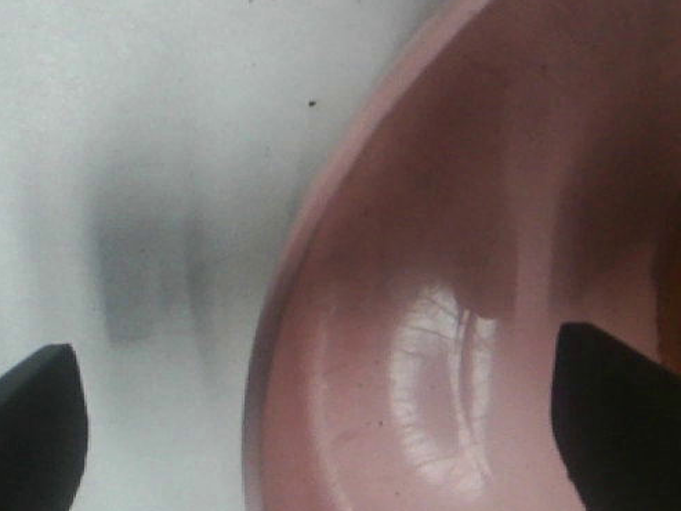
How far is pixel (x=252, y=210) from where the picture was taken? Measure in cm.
Pixel (x=252, y=210) sits about 13.2 cm away.
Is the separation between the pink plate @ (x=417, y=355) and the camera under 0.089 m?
No
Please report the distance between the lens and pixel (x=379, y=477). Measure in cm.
It's roughly 14.9 cm from the lens.
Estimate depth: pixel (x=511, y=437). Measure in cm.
That's 15.0 cm.
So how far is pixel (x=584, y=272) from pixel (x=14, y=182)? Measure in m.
~0.109 m
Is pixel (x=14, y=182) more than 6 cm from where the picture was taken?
Yes
